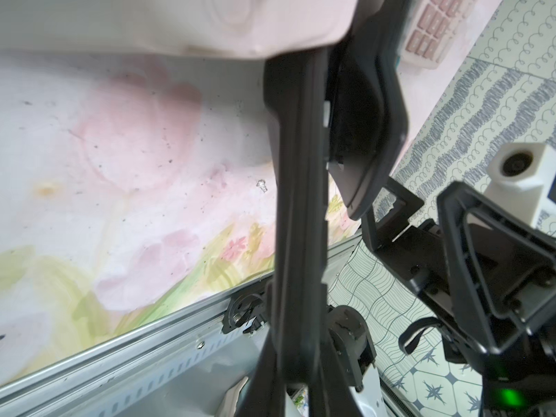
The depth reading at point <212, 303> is 10.8in.
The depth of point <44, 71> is 3.6in.
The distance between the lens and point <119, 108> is 4.4in.
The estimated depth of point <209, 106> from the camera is 5.5in.
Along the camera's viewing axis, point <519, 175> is 6.4in out.
